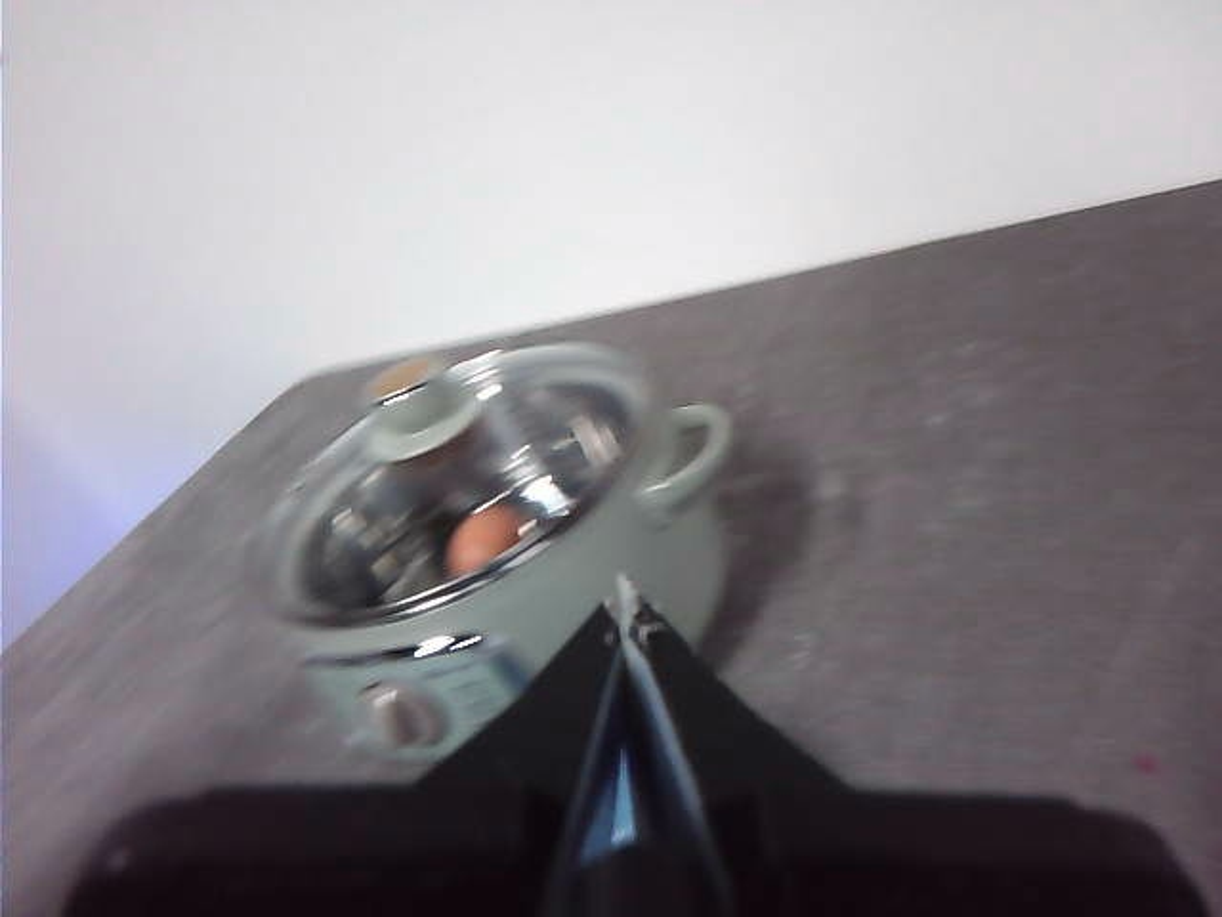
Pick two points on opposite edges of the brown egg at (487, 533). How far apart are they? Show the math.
Physical span ≈ 5.1 cm
Endpoints: (446, 562), (518, 512)
Span in the image = √((518 - 446)² + (562 - 512)²) = 88 px
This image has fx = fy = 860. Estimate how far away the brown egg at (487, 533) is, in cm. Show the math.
Distance from the camera = focal length × physical span / span in the image = 860 × 5.1 / 88 = 49.8 cm
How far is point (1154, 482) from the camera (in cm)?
45.2
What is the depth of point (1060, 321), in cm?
59.3
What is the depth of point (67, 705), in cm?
68.6
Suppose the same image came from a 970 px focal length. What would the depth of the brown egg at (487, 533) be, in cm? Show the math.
Distance from the camera = focal length × physical span / span in the image = 970 × 5.1 / 88 = 56.2 cm
